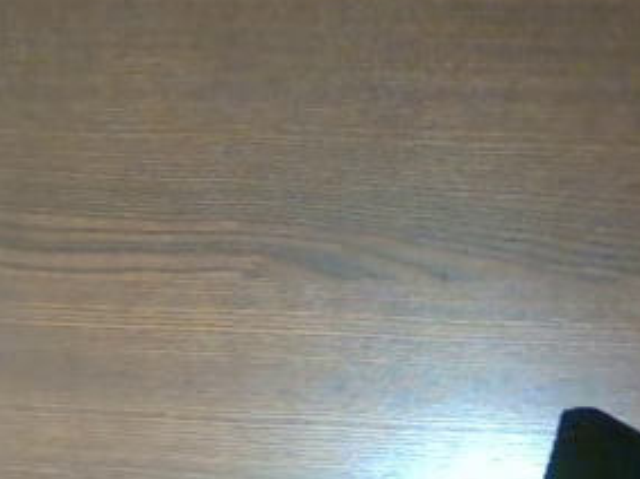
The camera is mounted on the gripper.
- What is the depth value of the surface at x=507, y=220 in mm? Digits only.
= 376
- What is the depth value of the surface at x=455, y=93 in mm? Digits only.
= 364
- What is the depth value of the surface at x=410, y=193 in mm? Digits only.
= 368
